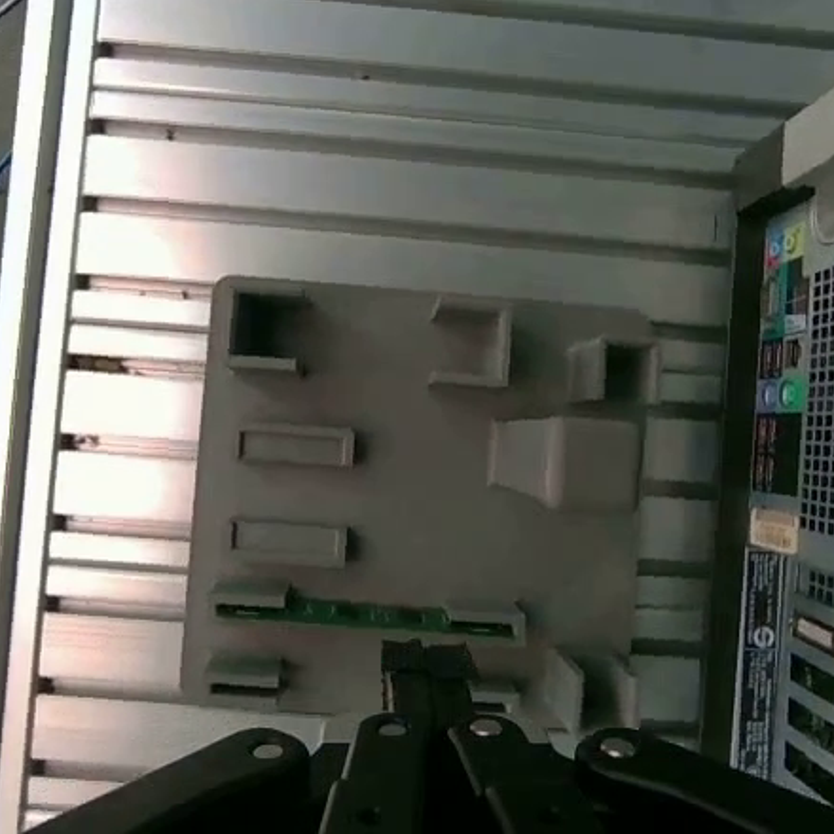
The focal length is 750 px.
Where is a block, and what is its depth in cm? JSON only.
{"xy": [573, 463], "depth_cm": 22.9}
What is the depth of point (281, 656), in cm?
36.0
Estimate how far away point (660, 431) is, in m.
0.376
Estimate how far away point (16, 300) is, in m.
0.370
